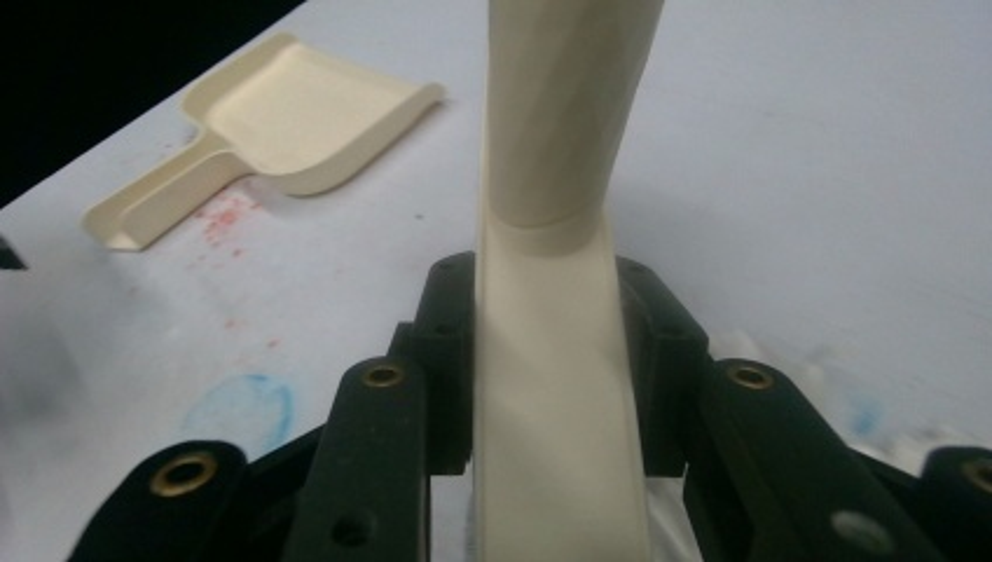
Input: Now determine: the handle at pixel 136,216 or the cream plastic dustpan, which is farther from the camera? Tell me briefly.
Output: The cream plastic dustpan lies farther out.
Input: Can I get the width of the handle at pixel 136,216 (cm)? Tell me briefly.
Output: It measures about 3.0 centimeters.
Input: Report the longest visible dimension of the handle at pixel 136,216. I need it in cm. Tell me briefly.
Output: It comes to about 8.6 centimeters.
